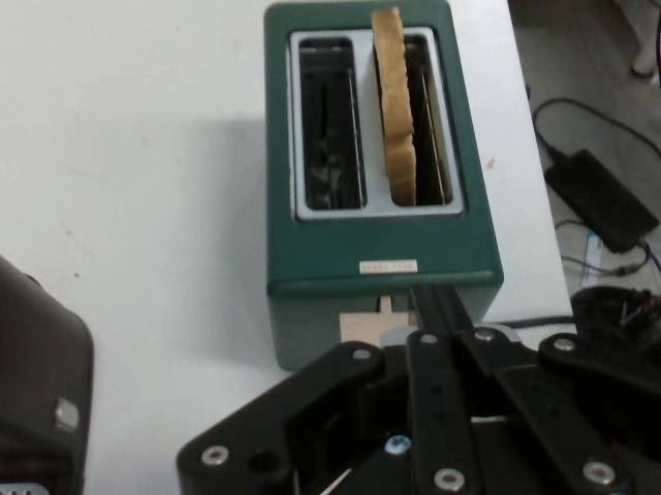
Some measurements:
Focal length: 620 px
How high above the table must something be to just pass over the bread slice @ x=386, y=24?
The top of the bread slice @ x=386, y=24 is 21 centimeters above the table.
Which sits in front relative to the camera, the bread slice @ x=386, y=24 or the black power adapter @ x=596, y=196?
Of the bread slice @ x=386, y=24 and the black power adapter @ x=596, y=196, nearest the camera position is the bread slice.
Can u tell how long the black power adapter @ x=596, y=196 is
The actual length of the black power adapter @ x=596, y=196 is close to 23 centimeters.
